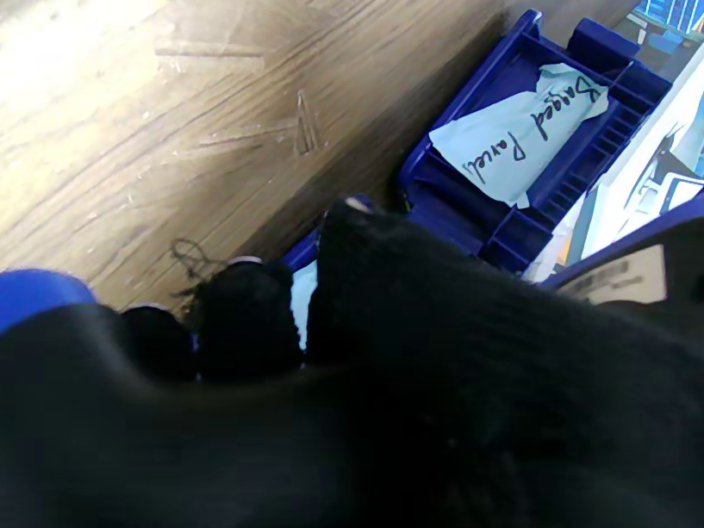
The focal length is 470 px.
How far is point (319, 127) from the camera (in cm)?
28.0
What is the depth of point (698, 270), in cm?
12.4
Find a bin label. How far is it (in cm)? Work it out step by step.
Location: (526, 135)
Opposite edges: (470, 181), (564, 63)
Apparent size = sqrt((564 - 470)^2 + (181 - 63)^2) = 151 px
Actual size ≈ 13.1 cm
Distance = focal length * actual size / apparent size = 470 * 13.1 / 151 = 40.8 cm
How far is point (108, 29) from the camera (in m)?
0.150
